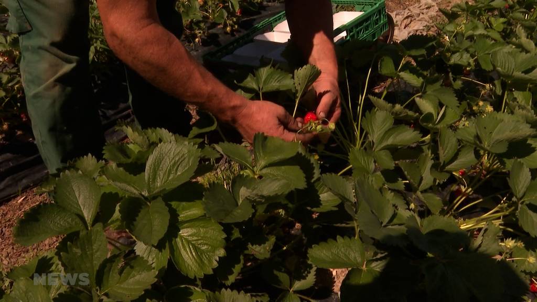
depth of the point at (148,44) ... 983mm
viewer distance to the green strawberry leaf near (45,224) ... 876mm
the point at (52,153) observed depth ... 1232mm
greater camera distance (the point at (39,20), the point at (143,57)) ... The point at (39,20)
